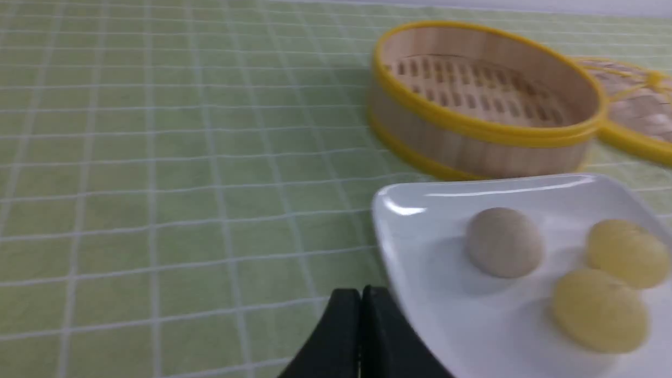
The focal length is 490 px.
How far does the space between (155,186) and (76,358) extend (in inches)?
5.83

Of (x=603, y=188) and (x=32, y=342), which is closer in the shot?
(x=32, y=342)

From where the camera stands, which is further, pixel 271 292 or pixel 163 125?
pixel 163 125

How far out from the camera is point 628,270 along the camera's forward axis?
12.88 inches

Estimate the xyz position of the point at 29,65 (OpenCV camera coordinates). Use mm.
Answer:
(-304, -123, 495)

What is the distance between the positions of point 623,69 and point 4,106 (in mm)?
655

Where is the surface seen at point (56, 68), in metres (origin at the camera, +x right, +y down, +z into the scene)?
(-0.278, -0.119, 0.496)

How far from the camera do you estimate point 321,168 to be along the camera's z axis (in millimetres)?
426

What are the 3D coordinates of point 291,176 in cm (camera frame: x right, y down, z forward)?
(-3.7, -1.0, 41.2)

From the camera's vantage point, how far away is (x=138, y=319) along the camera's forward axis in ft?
0.97

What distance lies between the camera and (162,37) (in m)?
0.58

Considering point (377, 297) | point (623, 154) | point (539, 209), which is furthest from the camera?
point (623, 154)

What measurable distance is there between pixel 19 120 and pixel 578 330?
460mm

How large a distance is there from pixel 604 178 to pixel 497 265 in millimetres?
154

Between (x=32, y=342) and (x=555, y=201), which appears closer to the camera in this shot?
(x=32, y=342)

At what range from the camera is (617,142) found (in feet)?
1.67

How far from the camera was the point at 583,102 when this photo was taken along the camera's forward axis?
1.502 feet

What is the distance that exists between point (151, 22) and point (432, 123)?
39.4 centimetres

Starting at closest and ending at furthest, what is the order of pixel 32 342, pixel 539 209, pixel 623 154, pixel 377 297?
pixel 377 297, pixel 32 342, pixel 539 209, pixel 623 154

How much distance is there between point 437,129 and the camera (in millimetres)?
407

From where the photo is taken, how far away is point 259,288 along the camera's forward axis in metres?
0.32

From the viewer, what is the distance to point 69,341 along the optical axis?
28.0cm

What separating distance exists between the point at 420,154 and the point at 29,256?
0.996 feet
